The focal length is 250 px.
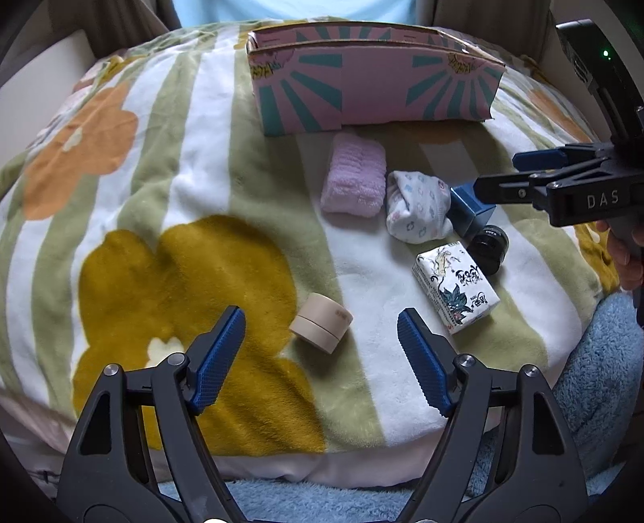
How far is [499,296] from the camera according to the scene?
0.18 m

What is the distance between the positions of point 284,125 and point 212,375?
0.823 feet

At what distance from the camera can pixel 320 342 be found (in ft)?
0.48

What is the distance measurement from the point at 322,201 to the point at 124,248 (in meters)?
0.20

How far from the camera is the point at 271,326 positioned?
6.62 inches

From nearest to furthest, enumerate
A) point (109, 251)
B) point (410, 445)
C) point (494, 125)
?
point (410, 445) → point (109, 251) → point (494, 125)

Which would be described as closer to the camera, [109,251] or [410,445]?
[410,445]

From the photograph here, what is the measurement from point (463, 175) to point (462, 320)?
16.3 cm

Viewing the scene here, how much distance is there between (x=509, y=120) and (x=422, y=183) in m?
0.30

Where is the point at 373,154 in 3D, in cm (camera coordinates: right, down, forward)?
(4.8, -9.2, 22.1)

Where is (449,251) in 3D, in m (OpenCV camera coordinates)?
(0.100, 0.000, 0.179)

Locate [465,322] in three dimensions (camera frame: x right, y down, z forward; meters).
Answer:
(0.100, 0.050, 0.148)

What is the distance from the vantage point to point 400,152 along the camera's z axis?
236 millimetres

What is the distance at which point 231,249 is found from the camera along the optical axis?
19.4 centimetres

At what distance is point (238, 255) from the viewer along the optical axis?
19.2 centimetres

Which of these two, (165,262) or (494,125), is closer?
(165,262)

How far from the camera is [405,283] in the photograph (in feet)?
0.61

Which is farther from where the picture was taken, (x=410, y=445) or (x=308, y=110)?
(x=308, y=110)

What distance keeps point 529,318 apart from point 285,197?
0.25 meters

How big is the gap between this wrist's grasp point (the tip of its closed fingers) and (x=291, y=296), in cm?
5.5

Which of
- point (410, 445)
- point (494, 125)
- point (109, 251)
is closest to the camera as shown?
point (410, 445)

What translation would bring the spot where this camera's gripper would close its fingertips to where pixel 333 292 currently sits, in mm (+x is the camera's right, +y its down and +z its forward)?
(8, -5, 50)

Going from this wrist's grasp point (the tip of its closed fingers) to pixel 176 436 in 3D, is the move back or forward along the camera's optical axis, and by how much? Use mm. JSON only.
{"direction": "back", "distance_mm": 87}

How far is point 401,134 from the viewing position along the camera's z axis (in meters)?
0.24

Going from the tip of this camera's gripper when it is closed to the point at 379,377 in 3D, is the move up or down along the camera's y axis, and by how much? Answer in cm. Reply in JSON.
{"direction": "down", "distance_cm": 5.6}

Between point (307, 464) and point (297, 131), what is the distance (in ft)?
1.03

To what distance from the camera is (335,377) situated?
0.517 feet
